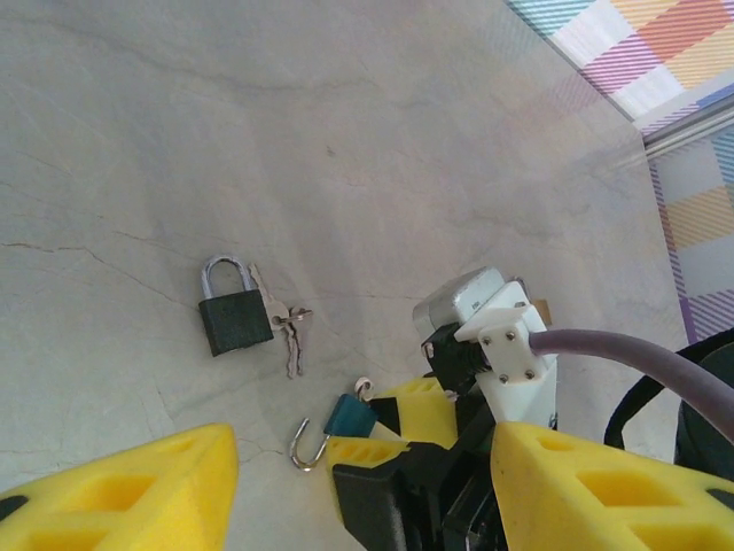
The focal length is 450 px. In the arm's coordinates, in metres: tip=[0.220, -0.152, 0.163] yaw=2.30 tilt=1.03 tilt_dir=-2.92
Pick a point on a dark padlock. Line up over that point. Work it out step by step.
Dark padlock: at (235, 318)
Going straight down, the gripper lands at: (154, 457)
Gap right in the picture: about 0.024 m
Gap up in the picture: about 0.066 m
Picture right, in the arm's axes = (cos(yaw), sin(yaw)) = (cos(2.30), sin(2.30)) = (-0.666, 0.746)
Picture up, in the arm's axes = (-sin(yaw), cos(yaw)) = (-0.746, -0.666)
Move = gap right * picture right + gap up * picture up = 0.024 * (-0.666, 0.746) + 0.066 * (-0.746, -0.666) = (-0.065, -0.026) m
Goal = tip + move = (0.220, -0.152) + (-0.065, -0.026) = (0.155, -0.178) m
Length of the move = sqrt((-0.065)^2 + (-0.026)^2) = 0.070 m
Lined up before the move (within 0.02 m)? 0.070 >= 0.02, so no
